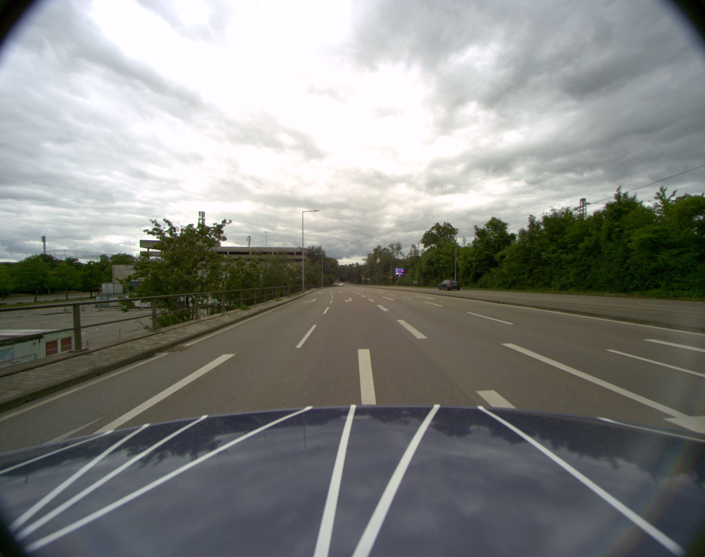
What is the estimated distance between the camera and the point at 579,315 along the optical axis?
9346mm

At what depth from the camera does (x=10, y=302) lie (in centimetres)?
6151

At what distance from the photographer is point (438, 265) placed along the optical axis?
143 ft

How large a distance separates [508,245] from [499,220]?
3421mm

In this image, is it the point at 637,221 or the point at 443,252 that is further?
the point at 443,252

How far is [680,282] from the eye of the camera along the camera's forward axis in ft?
46.5

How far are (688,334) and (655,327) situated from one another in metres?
0.68

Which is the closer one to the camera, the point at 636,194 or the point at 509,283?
the point at 636,194

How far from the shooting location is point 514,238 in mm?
31983

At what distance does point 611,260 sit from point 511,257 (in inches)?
385

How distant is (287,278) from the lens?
3039 centimetres

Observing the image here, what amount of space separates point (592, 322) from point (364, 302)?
12690 millimetres

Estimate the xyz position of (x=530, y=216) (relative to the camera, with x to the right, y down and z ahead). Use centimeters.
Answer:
(1843, -669, 2579)

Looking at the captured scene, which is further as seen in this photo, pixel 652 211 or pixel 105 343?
pixel 105 343

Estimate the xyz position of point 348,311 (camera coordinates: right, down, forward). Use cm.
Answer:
(-32, 164, 1361)

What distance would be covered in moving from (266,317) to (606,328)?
1279cm

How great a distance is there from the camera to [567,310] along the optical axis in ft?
34.2

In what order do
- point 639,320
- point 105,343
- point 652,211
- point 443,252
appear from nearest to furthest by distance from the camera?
point 639,320 < point 652,211 < point 105,343 < point 443,252

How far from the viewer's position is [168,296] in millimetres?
13442

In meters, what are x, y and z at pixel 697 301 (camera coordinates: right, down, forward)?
(17.82, 1.04, 12.83)

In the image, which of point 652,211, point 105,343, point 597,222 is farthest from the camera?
point 105,343

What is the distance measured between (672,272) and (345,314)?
63.0ft

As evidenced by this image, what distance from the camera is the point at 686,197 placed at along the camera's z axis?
1694cm
